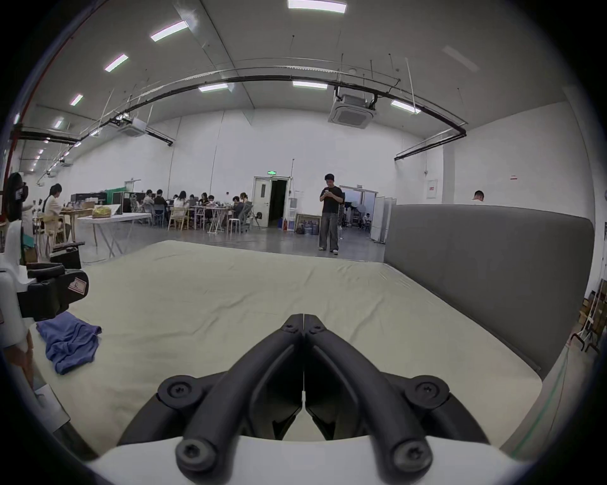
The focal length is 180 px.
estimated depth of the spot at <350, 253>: 4.42 meters
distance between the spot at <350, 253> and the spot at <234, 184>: 5.63 meters
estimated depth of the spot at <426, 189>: 7.21 meters
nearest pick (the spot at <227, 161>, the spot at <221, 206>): the spot at <221, 206>
